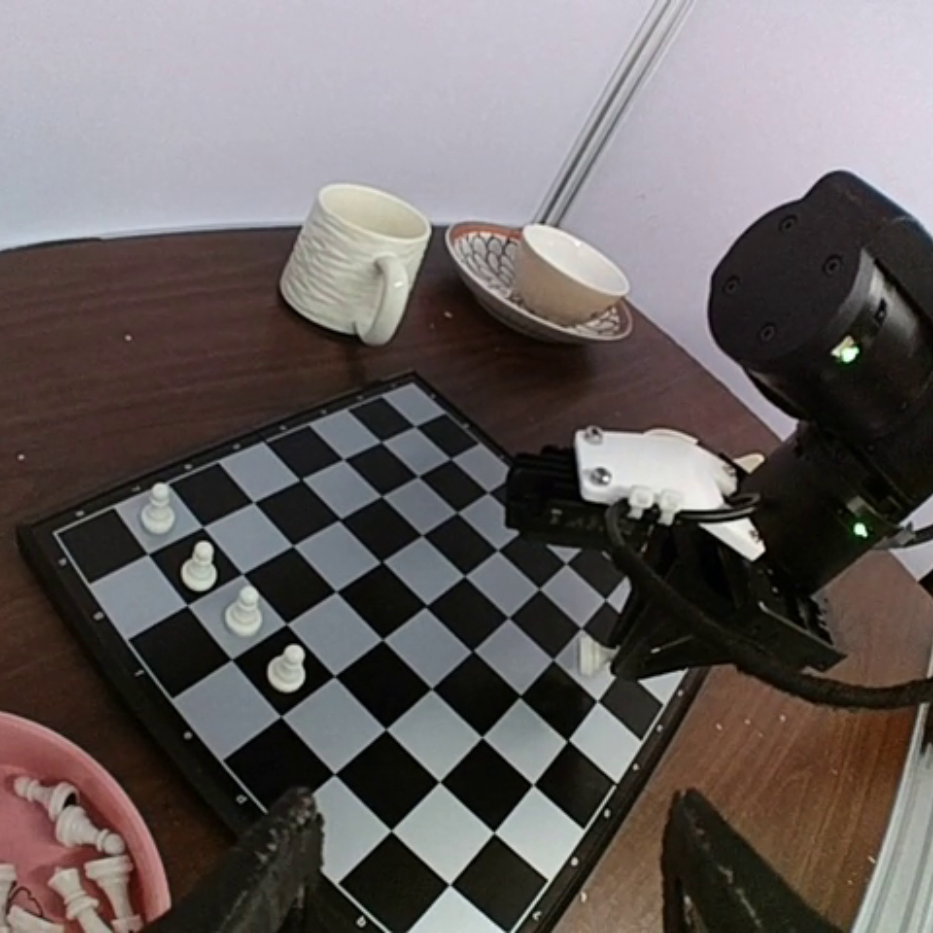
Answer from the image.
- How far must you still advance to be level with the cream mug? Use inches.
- 15.5 inches
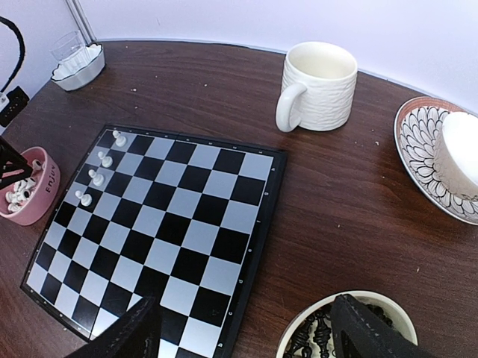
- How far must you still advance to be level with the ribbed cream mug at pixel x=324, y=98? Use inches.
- 9.1 inches
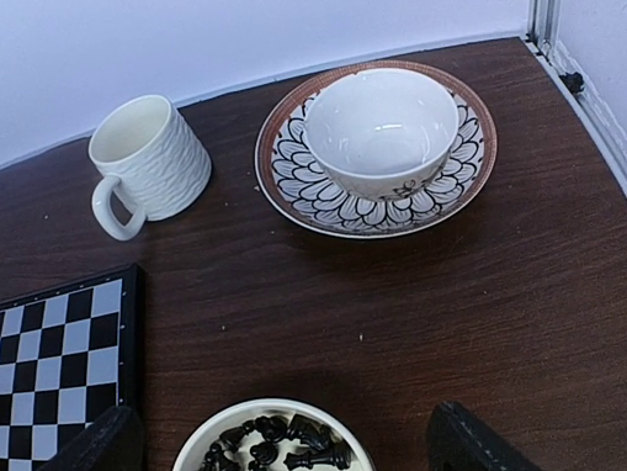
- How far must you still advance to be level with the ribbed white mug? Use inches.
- 10.7 inches
